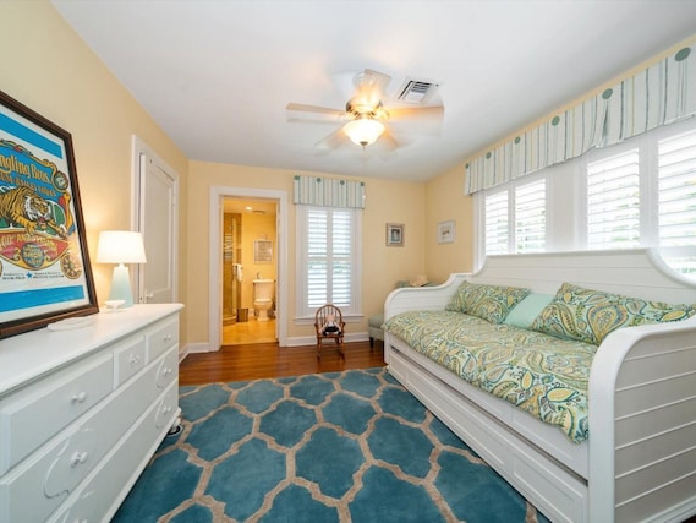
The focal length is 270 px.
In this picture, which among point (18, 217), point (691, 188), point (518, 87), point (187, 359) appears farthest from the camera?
point (187, 359)

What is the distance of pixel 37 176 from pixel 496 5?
243cm

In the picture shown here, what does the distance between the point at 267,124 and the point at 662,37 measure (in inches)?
111

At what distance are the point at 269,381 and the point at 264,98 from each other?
8.36ft

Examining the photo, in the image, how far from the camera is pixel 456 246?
355 centimetres

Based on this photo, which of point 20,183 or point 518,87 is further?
point 518,87

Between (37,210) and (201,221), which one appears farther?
(201,221)

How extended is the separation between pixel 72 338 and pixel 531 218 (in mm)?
3343

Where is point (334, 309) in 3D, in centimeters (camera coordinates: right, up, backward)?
(-20, -71, -397)

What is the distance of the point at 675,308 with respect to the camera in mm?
1453

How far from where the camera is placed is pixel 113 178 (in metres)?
1.95

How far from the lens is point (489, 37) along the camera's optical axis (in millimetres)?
1563

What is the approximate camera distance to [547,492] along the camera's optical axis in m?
1.21

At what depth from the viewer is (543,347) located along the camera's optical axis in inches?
64.8

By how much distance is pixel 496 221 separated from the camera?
9.76ft

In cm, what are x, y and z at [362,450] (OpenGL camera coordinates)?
(9, -118, -166)

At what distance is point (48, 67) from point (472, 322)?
3.25m

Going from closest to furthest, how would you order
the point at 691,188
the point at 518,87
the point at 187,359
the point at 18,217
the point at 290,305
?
the point at 18,217 < the point at 691,188 < the point at 518,87 < the point at 187,359 < the point at 290,305

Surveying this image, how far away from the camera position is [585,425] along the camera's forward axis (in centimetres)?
104

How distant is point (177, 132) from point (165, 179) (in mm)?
498

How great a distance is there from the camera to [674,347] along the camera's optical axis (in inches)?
43.7

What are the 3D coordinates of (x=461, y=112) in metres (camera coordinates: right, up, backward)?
(1.01, 1.32, -2.34)

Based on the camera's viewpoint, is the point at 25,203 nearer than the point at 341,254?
Yes
